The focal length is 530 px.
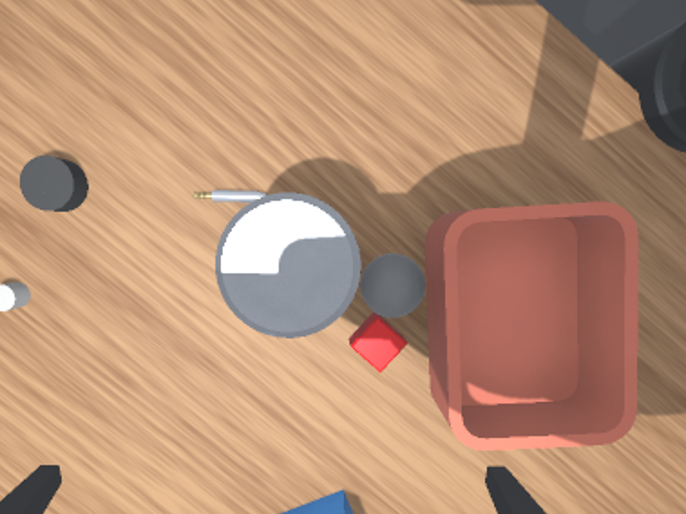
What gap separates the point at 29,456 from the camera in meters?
0.373

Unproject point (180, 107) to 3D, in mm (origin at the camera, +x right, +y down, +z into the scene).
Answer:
(-114, -101, 364)

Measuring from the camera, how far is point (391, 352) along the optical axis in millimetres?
350

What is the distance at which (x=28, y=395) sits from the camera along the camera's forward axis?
0.371 meters

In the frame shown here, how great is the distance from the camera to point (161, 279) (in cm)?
37.0

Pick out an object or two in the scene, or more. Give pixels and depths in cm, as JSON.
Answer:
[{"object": "ball", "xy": [393, 285], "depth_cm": 33.2}, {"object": "cylinder", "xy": [53, 183], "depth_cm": 34.3}, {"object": "plug", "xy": [230, 196], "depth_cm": 36.0}, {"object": "block", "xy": [377, 341], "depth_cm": 34.9}, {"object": "bin", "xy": [534, 324], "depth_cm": 37.6}, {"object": "can", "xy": [288, 265], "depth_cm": 26.2}]

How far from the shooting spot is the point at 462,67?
36.9cm

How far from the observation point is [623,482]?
0.388 m

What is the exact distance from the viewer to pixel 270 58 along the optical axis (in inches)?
14.34

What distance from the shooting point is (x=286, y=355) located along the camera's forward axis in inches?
14.78
